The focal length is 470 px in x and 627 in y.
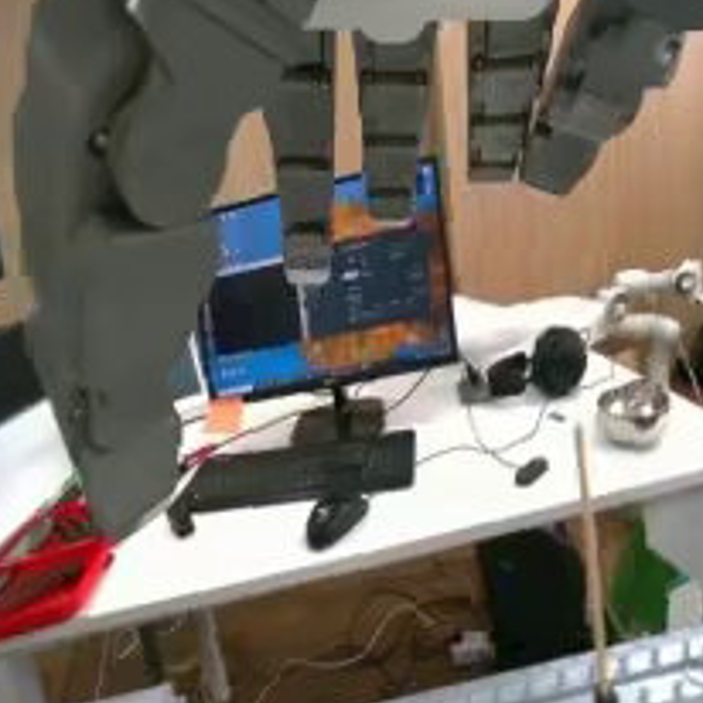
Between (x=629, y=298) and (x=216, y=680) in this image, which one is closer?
(x=216, y=680)

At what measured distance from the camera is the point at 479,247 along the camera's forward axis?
2.46m

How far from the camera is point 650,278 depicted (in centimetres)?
237.3

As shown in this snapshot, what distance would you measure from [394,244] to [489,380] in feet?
0.99

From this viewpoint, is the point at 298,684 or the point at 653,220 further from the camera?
the point at 653,220

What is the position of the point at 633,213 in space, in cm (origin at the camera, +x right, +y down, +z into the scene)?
(155.0, -57.4, 251.1)

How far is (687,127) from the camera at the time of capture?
97.31 inches

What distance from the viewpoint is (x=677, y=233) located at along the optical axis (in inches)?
100.75

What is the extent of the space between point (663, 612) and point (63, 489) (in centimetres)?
162.3

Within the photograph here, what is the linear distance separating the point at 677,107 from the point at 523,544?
93.96 inches

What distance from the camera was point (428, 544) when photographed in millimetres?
657

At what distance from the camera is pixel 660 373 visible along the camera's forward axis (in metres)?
2.42

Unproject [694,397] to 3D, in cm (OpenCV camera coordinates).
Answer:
(192.6, 19.5, 254.0)

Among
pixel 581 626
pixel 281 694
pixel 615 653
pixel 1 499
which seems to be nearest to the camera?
pixel 615 653

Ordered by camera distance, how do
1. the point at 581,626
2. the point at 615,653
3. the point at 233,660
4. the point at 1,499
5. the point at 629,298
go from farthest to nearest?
the point at 629,298 > the point at 233,660 > the point at 1,499 > the point at 581,626 > the point at 615,653

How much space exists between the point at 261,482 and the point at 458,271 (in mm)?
1836

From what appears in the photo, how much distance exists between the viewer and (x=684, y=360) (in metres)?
2.54

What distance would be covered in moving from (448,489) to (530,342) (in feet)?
1.49

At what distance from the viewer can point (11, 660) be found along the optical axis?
68.0 centimetres

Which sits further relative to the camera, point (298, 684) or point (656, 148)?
point (656, 148)

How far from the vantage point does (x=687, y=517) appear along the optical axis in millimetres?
685

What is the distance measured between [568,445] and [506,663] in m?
0.37

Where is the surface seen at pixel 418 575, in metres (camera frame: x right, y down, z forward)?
(0.259, 0.654, 1.799)
